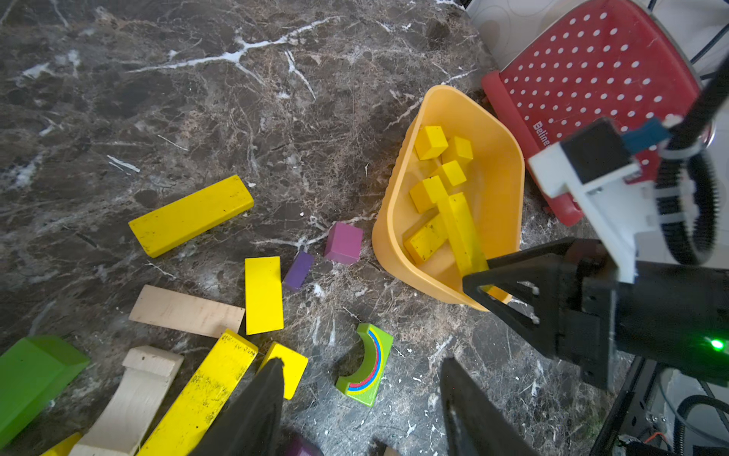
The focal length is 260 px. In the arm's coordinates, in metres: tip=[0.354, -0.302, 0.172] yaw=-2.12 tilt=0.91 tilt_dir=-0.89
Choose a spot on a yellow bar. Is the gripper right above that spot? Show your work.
Yellow bar: at (171, 225)
Spot straight below the gripper: (299, 351)
Offset right in the picture ≈ -0.111 m
Offset up in the picture ≈ 0.091 m
Picture right, in the arm's axes = (cos(yaw), sin(yaw)) = (cos(-2.12), sin(-2.12)) = (-0.522, -0.853)
Picture up, in the arm's axes = (-sin(yaw), cos(yaw)) = (0.853, -0.522)
Move = offset right · picture right + offset up · picture up = -0.111 · (-0.522, -0.853) + 0.091 · (0.853, -0.522) = (0.136, 0.047) m
Goal = tip + move = (0.354, -0.302) + (0.136, 0.047) = (0.490, -0.255) m
Length of the move = √(0.136² + 0.047²) = 0.144 m
Lined up (within 0.02 m)? 0.144 ≥ 0.02, so no
